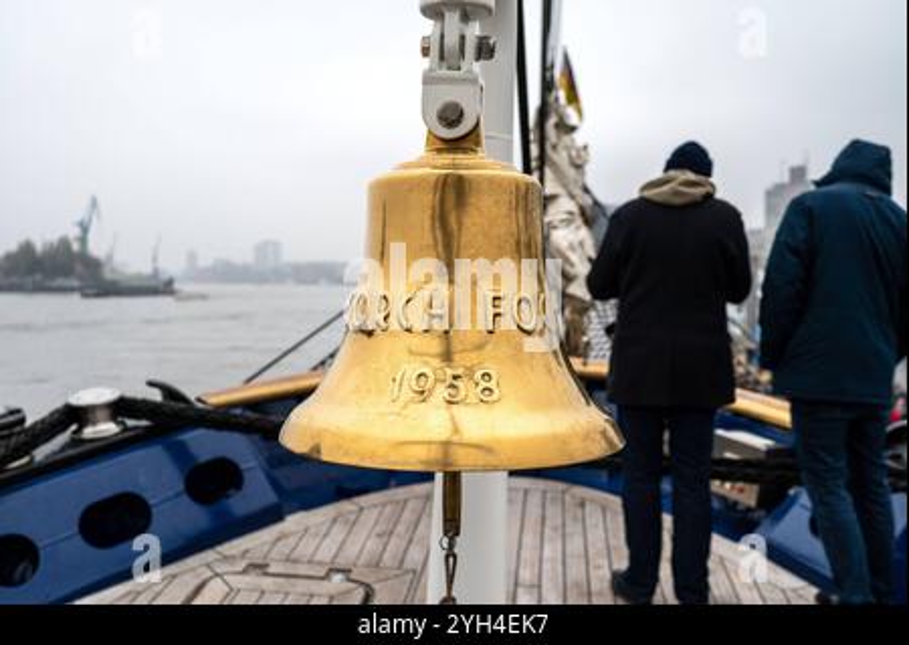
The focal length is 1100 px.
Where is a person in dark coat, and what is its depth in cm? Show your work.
Position in the image: (673, 358)
Edges: (649, 601), (685, 144)
Apparent span = sqrt((685 - 649)^2 + (601 - 144)^2) = 458 px
Actual span ≈ 174.5 cm
Depth = focal length * actual span / apparent span = 1100 * 174.5 / 458 = 419.1 cm
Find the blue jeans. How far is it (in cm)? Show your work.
Position in the image: (849, 494)
Edges: (831, 403), (871, 603)
Apparent span = sqrt((871 - 831)^2 + (603 - 403)^2) = 204 px
Actual span ≈ 79.1 cm
Depth = focal length * actual span / apparent span = 1100 * 79.1 / 204 = 426.5 cm
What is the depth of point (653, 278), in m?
4.186
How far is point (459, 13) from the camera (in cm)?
224.8
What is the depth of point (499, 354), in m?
2.328
